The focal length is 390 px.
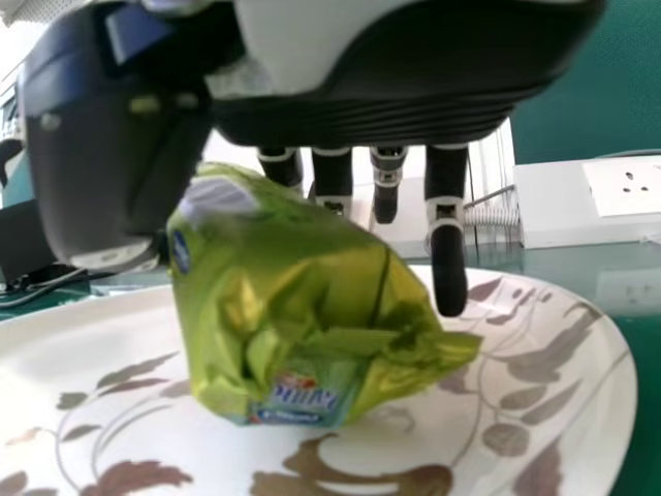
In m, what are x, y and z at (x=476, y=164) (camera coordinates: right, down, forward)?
(0.165, -0.111, 0.495)

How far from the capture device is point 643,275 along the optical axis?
0.233 m

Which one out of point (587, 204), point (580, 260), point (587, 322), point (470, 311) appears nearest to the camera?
point (587, 322)

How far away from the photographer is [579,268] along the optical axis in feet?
0.922

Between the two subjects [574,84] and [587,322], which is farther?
[574,84]

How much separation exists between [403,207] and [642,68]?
1.238ft

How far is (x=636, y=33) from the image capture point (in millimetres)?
387

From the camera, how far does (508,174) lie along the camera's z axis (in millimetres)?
478

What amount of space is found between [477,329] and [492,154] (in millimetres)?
398

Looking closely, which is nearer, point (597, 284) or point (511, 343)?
point (511, 343)

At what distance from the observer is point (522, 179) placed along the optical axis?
443 mm

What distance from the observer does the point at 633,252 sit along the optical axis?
303mm

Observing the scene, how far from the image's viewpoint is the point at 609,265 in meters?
0.276

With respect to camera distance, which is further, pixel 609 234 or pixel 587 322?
pixel 609 234

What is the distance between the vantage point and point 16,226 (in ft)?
1.641

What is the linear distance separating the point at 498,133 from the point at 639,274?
29.7 centimetres

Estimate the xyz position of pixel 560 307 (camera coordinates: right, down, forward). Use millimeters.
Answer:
(69, 20, 119)

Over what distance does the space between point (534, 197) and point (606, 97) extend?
182 mm

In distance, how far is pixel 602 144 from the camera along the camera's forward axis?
1.405 feet

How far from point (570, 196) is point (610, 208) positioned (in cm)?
4.8

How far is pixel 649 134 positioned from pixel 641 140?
13 millimetres

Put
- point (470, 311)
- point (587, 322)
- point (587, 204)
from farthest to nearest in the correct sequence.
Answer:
point (587, 204) > point (470, 311) > point (587, 322)

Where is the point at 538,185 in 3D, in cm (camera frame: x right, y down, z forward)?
(22.0, -7.4, 42.7)
